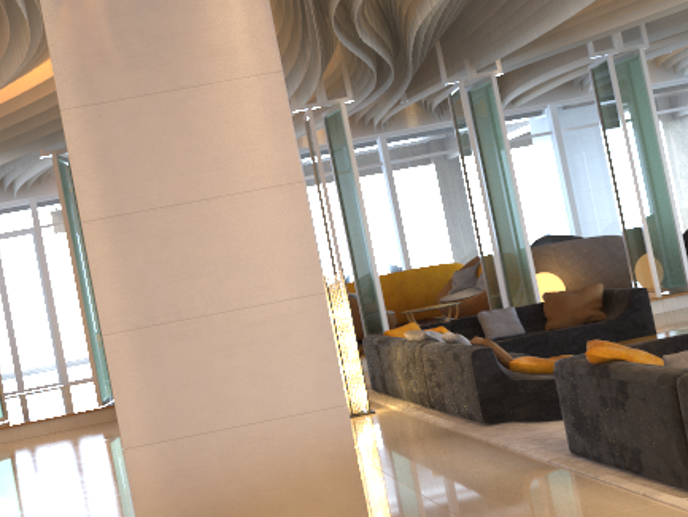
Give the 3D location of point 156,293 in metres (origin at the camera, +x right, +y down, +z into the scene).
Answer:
(-1.02, 0.19, 7.63)

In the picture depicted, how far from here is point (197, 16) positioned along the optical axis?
7.72 metres

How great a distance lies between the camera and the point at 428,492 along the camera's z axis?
8.28 meters

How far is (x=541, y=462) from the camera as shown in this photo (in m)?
8.63

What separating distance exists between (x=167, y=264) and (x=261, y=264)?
515 millimetres

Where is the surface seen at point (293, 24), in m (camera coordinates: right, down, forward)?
(-0.54, -2.46, 14.79)

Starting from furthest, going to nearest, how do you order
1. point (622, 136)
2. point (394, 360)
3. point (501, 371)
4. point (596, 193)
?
point (596, 193), point (622, 136), point (394, 360), point (501, 371)

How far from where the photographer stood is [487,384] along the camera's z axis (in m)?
10.5

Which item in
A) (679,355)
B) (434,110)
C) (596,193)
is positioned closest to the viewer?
(679,355)

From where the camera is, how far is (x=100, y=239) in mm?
7592

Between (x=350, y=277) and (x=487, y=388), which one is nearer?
(x=487, y=388)

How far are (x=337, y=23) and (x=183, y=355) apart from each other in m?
6.49

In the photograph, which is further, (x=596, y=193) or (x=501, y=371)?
(x=596, y=193)

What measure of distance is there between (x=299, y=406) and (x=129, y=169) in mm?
1594

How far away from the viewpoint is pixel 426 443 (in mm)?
10351

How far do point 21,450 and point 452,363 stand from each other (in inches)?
254

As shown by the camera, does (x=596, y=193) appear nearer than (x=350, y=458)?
No

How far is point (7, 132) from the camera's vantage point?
1709 centimetres

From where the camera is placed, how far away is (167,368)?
763 centimetres

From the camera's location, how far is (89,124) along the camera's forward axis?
7.60 m

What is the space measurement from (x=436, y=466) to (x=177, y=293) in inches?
95.0

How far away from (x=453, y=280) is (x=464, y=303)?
2.93ft

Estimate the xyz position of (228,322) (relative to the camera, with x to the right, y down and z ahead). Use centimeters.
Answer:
(-64, 35, 769)
